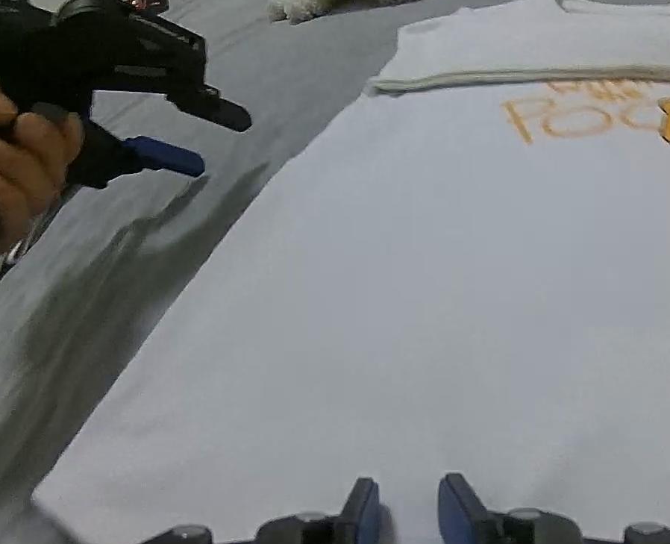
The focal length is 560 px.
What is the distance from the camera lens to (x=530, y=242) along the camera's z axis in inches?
8.25

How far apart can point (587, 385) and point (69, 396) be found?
0.246m

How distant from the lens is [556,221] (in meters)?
0.214

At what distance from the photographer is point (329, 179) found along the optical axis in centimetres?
30.0

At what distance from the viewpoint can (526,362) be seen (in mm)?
171

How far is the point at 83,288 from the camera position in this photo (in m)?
0.339

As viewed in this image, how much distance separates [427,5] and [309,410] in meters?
0.478

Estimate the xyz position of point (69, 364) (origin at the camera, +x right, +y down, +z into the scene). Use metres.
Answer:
(-0.151, 0.046, 0.285)

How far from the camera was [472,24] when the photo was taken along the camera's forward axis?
1.281 feet

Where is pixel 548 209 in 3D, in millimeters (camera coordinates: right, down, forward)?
(88, -28, 221)

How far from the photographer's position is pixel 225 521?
0.169 meters

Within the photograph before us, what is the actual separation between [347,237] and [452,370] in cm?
9.6

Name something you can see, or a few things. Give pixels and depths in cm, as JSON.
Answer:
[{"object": "white t-shirt", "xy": [553, 298], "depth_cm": 18.5}, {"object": "grey bed", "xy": [31, 372], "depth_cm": 29.8}]

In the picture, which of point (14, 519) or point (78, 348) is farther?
point (78, 348)

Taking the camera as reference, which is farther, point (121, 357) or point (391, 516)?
point (121, 357)

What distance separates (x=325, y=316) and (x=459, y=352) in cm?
6.1

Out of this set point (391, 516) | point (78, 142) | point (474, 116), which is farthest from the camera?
point (474, 116)

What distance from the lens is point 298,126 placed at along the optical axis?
386mm
